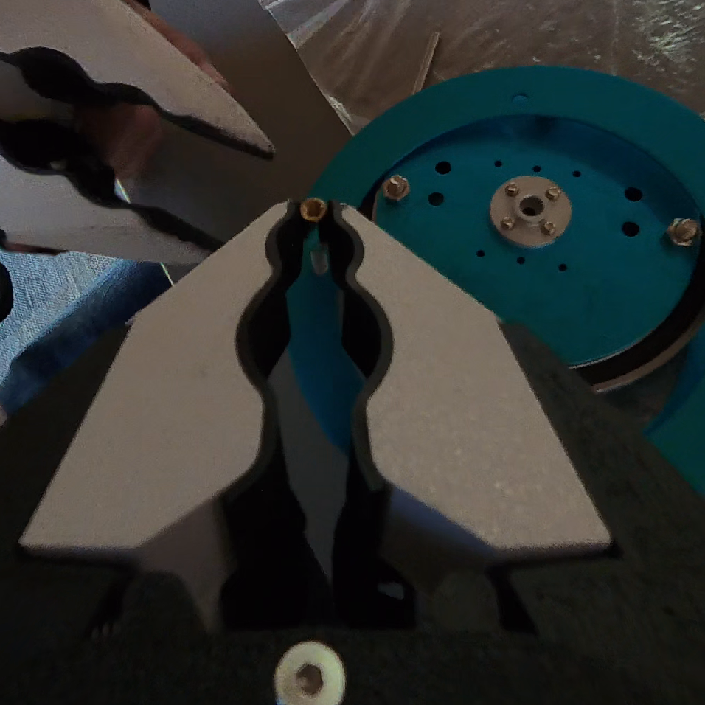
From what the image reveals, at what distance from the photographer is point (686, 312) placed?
0.14 metres

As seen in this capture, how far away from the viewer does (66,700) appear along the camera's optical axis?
52mm

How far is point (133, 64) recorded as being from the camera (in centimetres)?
14.3

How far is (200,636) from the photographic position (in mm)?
56

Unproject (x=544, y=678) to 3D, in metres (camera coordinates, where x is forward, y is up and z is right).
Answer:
(0.055, -0.026, 0.016)

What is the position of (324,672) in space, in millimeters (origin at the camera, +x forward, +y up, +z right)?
(56, -27, -3)

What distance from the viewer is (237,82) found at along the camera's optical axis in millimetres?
254

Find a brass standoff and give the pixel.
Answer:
(313, 210)

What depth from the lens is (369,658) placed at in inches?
2.19

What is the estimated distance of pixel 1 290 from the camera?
0.47 meters

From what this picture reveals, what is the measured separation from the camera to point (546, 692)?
0.05 m
